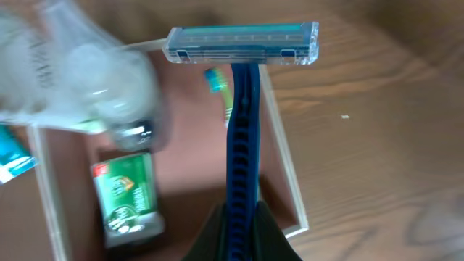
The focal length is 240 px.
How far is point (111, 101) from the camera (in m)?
0.145
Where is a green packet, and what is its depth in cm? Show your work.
Location: (127, 196)
Edges: (119, 157), (136, 243)
Size in the image = sqrt((136 - 119)^2 + (243 - 157)^2) = 88 px
True size ≈ 9.0 cm
Depth = focal length * true size / size in the image = 240 * 9.0 / 88 = 24.5 cm
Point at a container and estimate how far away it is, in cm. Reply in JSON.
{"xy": [284, 170], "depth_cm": 21.4}
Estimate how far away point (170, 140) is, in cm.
28.0
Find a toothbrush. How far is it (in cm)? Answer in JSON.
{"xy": [216, 81], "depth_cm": 28.7}
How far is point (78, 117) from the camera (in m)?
0.164
